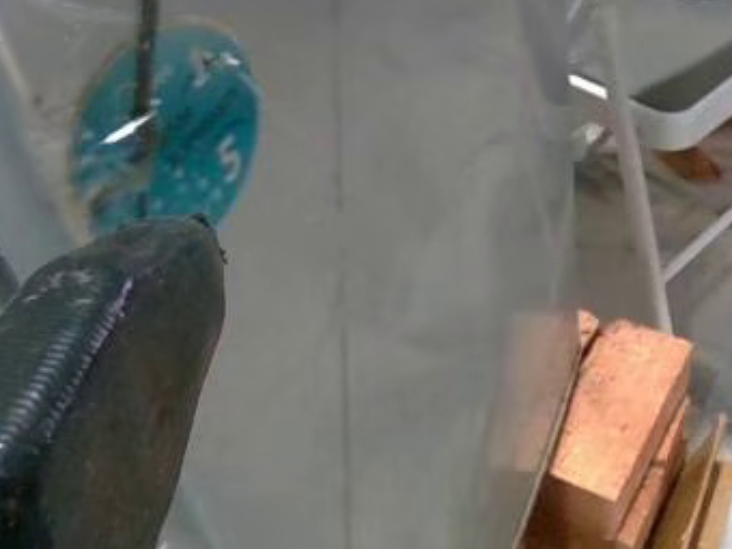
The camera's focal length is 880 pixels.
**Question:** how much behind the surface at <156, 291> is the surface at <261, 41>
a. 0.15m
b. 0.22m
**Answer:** b

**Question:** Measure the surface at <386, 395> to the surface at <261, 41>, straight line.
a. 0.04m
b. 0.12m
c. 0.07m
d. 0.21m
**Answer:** d

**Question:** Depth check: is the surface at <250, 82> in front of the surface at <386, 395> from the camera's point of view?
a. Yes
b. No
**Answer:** a

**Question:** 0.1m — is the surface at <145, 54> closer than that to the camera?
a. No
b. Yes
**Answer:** a

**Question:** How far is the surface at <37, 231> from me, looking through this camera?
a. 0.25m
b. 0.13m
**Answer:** a

